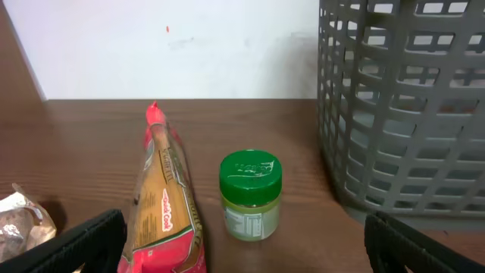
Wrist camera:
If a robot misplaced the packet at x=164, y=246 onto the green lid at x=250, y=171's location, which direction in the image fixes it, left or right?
left
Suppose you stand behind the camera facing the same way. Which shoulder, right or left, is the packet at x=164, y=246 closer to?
left
